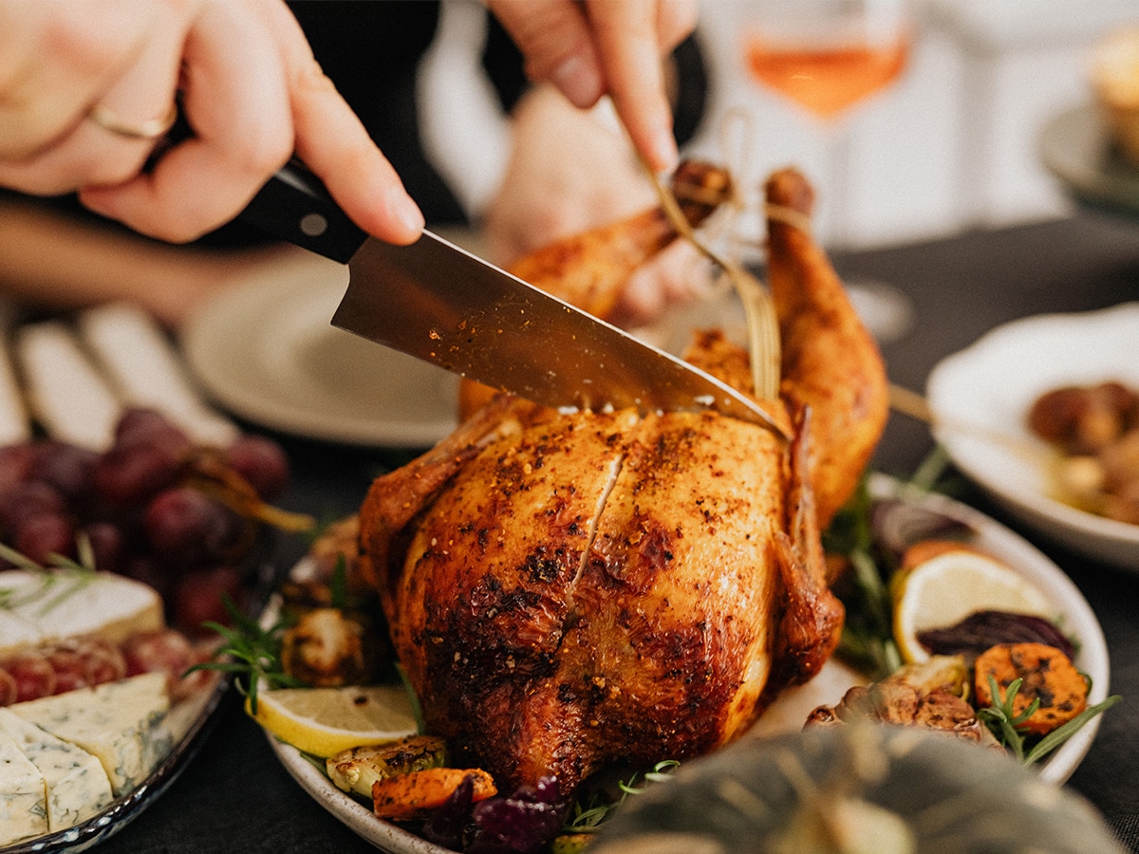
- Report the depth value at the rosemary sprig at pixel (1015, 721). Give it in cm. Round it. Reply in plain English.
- The rosemary sprig at pixel (1015, 721) lies at roughly 56 centimeters from the camera.
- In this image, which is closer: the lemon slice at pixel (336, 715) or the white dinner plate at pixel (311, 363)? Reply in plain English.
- Of the lemon slice at pixel (336, 715) and the white dinner plate at pixel (311, 363), the one in front from the camera's view is the lemon slice.
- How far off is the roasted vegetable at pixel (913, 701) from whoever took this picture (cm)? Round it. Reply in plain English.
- The roasted vegetable at pixel (913, 701) has a depth from the camera of 56 centimeters.
